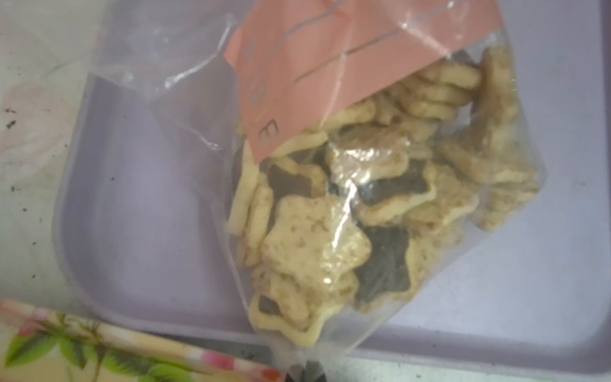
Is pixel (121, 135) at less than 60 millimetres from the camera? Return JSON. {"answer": false}
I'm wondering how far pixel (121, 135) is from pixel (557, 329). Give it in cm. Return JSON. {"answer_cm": 18.9}
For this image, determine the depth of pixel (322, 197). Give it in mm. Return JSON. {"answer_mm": 77}
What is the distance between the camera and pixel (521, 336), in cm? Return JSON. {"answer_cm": 12.0}
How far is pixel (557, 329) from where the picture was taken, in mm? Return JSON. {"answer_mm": 122}
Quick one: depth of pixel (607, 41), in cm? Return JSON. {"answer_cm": 14.9}
